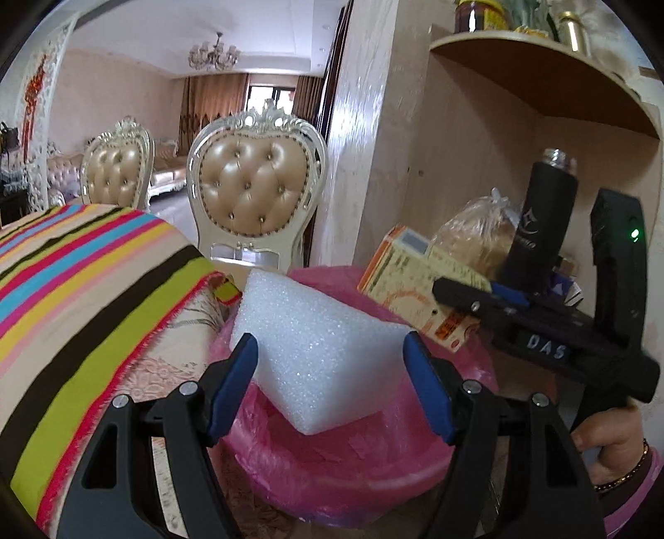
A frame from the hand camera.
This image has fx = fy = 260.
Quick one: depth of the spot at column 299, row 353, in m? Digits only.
0.111
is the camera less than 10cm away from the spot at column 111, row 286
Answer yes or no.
No
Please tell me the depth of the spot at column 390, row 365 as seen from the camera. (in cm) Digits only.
11.6
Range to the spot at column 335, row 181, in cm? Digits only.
77.1
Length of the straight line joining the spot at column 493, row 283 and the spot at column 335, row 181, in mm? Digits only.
666
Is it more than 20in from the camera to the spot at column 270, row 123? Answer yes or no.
Yes
